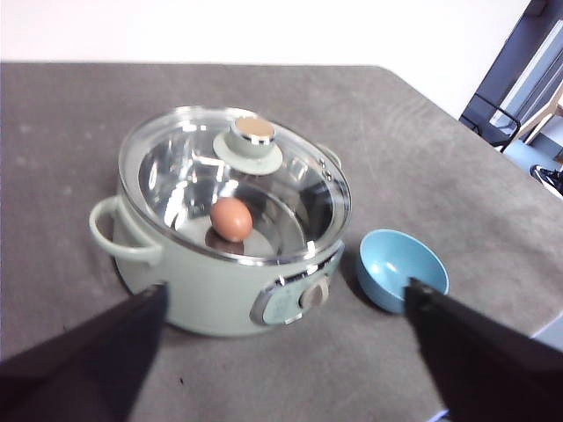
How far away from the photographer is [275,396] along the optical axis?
39.3 centimetres

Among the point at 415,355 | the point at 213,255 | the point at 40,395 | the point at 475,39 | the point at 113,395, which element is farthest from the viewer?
the point at 475,39

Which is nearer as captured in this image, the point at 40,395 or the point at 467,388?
the point at 40,395

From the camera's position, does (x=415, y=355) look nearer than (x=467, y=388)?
No

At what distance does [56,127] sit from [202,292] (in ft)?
1.356

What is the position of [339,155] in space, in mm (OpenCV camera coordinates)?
(98, -107, 755)

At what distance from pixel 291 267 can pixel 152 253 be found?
11.7 centimetres

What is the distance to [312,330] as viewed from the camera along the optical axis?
18.15 inches

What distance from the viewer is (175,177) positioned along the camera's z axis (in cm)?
45.3

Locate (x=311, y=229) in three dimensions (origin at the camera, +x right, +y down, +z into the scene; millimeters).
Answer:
(28, 21, 477)

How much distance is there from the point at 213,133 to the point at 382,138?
1.583ft

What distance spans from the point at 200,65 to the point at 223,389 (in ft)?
2.270

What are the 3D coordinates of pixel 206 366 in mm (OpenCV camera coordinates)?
(-81, 153, 396)

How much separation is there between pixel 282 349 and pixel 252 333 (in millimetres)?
50

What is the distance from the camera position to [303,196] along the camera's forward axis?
1.620 ft

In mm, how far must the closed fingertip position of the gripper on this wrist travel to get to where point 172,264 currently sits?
232

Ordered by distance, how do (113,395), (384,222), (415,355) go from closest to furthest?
(113,395), (415,355), (384,222)

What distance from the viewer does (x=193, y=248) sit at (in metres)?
0.322

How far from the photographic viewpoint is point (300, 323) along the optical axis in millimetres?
462

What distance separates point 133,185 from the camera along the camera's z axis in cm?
35.7

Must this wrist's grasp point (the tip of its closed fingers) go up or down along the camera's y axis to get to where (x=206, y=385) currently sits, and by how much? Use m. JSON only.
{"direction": "down", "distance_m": 0.136}

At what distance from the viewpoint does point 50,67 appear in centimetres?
70.0

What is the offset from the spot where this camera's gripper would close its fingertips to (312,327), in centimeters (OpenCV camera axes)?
(2.7, 10.5, 34.0)

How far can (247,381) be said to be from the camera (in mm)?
396

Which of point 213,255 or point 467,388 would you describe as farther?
point 213,255

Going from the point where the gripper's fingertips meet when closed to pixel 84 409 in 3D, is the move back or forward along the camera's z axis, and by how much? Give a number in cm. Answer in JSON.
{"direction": "back", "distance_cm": 3.6}

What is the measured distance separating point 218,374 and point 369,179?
0.450 meters
